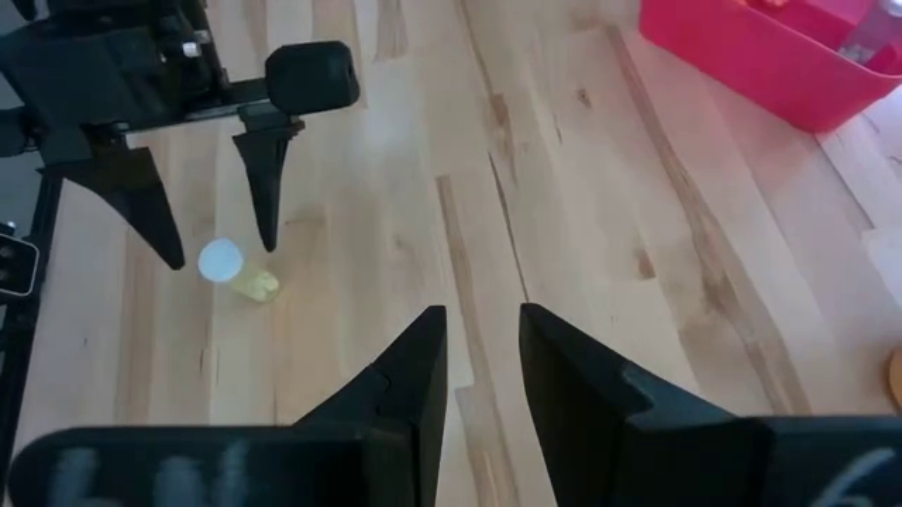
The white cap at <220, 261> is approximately 1.0 in in width.
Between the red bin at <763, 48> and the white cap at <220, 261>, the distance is 14.8 in.
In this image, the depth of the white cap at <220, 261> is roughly 10.9 in.
